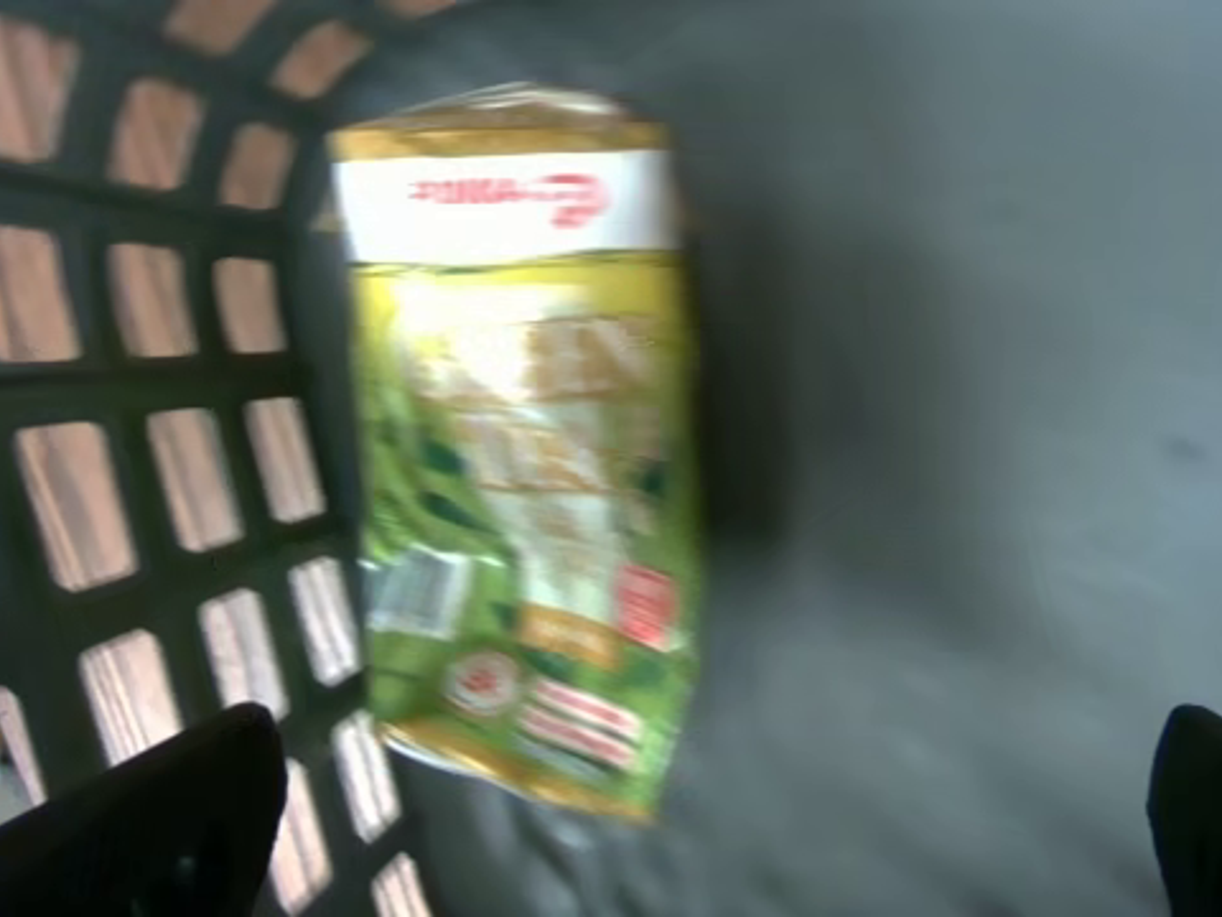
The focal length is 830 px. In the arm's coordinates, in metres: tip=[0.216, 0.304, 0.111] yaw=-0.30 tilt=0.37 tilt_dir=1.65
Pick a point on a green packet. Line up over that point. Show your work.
Green packet: pixel (505, 202)
Where the gripper would land: (757, 568)
Gap right in the picture ≈ -0.039 m
Gap up in the picture ≈ 0.072 m
Picture right, in the arm's axes = (cos(yaw), sin(yaw)) = (cos(-0.30), sin(-0.30)) = (0.955, -0.296)
Picture up, in the arm's axes = (-sin(yaw), cos(yaw)) = (0.296, 0.955)
Move = gap right × picture right + gap up × picture up = -0.039 × (0.955, -0.296) + 0.072 × (0.296, 0.955) = (-0.016, 0.080) m
Target = tip + move = (0.216, 0.304) + (-0.016, 0.080) = (0.200, 0.384) m
Length of the move = √((-0.016)² + 0.080²) = 0.082 m
Lined up to begin with (within 0.02 m)? 0.082 ≥ 0.02, so no
